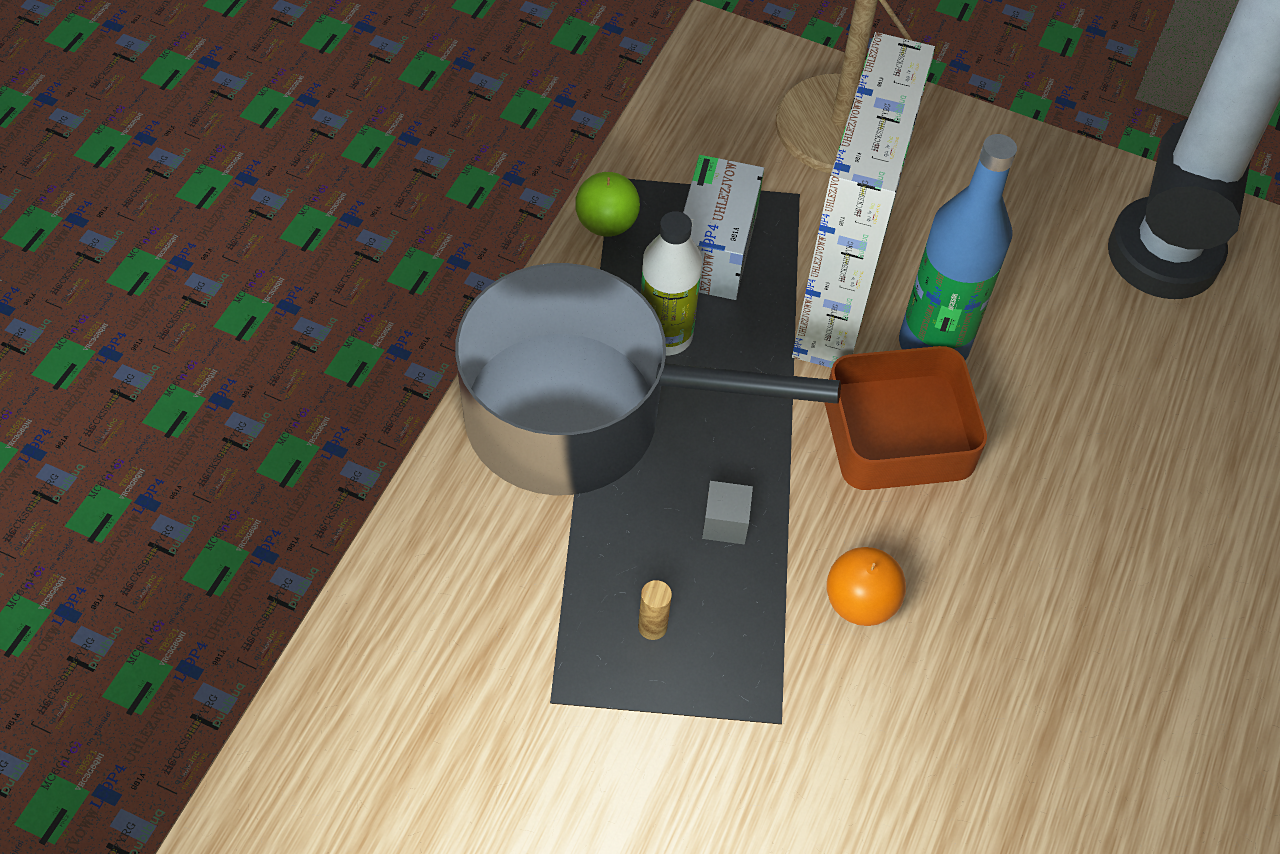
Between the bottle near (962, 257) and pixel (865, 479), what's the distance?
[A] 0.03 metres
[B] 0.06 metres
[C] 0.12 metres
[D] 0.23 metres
D
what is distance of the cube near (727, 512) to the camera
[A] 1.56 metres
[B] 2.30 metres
A
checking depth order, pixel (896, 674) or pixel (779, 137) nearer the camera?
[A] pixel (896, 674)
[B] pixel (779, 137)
A
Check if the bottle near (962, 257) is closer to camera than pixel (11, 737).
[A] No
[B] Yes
B
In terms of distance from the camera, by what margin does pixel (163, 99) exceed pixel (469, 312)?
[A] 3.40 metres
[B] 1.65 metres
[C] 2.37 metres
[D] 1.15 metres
D
